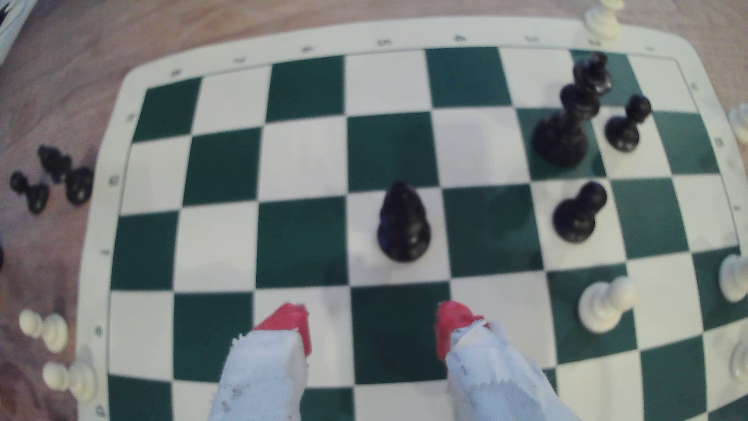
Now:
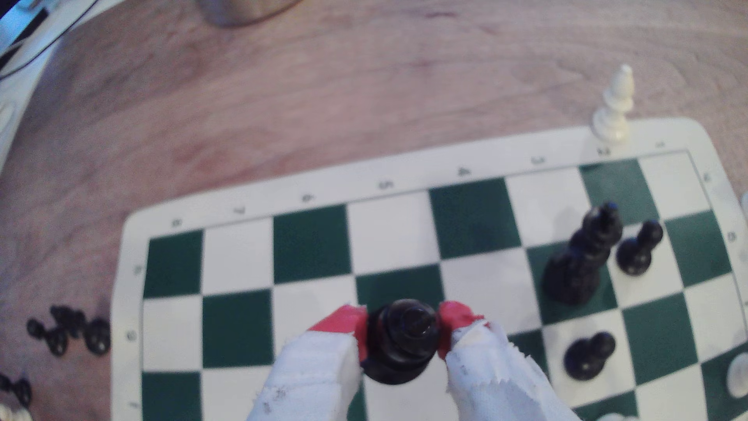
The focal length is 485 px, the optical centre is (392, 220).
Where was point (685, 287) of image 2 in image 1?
[673, 174]
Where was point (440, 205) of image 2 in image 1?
[434, 63]
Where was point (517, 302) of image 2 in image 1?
[506, 155]
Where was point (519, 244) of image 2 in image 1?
[510, 104]
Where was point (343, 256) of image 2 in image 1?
[337, 99]
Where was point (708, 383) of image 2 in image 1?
[700, 276]
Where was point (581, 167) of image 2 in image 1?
[572, 51]
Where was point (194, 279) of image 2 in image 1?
[186, 121]
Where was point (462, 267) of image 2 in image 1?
[453, 117]
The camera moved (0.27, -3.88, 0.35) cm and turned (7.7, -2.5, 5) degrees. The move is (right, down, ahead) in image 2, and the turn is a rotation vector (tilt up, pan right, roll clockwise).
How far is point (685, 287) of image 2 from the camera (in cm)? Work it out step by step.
Match in image 1: (673, 174)
Lens distortion: too large to triangulate
Depth ≈ 17.9 cm
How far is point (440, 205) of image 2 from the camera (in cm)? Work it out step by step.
Match in image 1: (434, 63)
Lens distortion: too large to triangulate
Depth ≈ 21.5 cm
